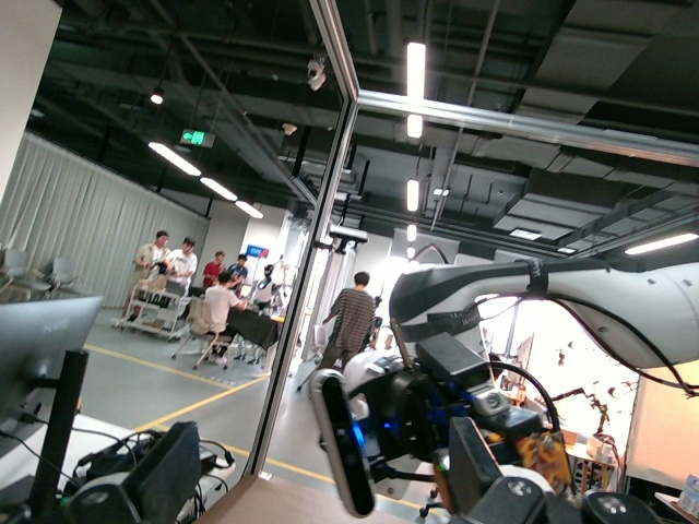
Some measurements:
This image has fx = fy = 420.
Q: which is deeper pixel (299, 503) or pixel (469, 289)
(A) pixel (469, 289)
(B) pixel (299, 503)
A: B
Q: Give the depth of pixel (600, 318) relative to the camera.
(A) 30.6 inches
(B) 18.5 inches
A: B
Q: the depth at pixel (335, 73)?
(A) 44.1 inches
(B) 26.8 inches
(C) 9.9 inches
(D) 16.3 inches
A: A
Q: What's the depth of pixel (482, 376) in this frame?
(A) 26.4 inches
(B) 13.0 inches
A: B
